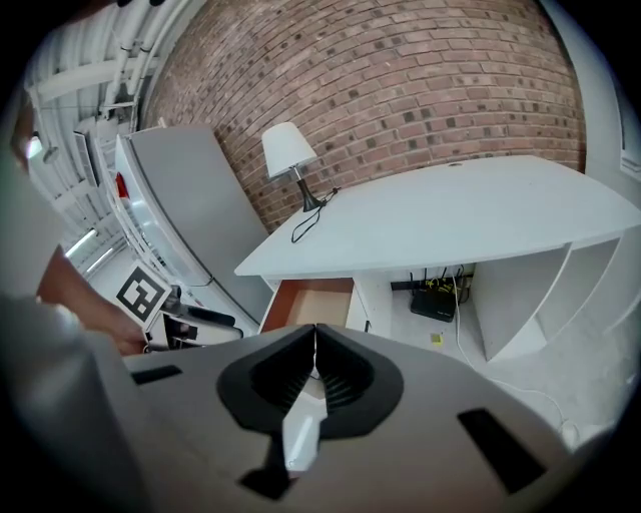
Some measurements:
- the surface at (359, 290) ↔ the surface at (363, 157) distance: 61.2 cm
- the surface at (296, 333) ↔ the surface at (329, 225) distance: 34.8 cm
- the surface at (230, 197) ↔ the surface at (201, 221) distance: 24.7 cm
